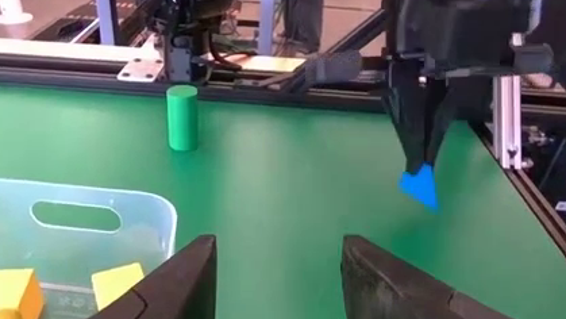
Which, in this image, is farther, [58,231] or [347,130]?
[347,130]

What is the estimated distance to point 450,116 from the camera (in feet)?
1.162

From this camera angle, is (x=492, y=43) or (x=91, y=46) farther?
(x=91, y=46)

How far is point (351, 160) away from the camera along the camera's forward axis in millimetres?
460

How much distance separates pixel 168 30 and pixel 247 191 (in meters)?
0.234

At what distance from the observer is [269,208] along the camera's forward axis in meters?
0.379

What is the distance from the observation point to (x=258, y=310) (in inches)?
11.16

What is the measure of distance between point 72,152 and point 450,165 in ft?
1.271

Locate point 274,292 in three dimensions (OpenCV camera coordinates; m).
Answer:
(-0.006, 0.091, 0.298)

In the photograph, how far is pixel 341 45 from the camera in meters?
0.525

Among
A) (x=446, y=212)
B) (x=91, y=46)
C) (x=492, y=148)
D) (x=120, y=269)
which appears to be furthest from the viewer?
(x=91, y=46)

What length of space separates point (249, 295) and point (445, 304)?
0.783 ft

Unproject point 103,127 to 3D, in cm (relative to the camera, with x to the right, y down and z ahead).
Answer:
(-19.9, -3.5, 47.1)

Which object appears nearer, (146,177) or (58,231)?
(58,231)

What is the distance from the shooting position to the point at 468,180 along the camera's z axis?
1.466ft

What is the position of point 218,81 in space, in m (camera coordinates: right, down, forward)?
(-0.085, -0.100, 0.566)

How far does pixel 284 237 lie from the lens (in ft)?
1.145

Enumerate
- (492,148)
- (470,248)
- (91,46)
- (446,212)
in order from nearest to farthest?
(470,248) → (446,212) → (492,148) → (91,46)

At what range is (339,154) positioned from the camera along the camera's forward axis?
0.466 m

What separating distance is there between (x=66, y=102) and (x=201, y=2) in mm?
205

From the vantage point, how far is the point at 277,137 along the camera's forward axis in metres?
0.487

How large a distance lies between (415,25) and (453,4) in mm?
45

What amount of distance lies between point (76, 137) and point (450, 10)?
369 mm
